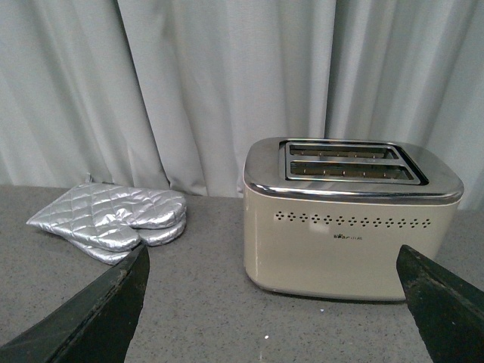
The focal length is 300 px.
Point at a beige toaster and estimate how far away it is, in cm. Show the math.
Pixel: (348, 219)
Edges: (244, 215), (449, 224)
Span in the image = sqrt((449 - 244)^2 + (224 - 215)^2) = 205 px
Physical span: about 23.1 cm
Depth = focal length * physical span / span in the image = 300 * 23.1 / 205 = 33.8 cm
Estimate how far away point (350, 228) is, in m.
0.335
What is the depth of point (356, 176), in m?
0.370
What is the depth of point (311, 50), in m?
0.490
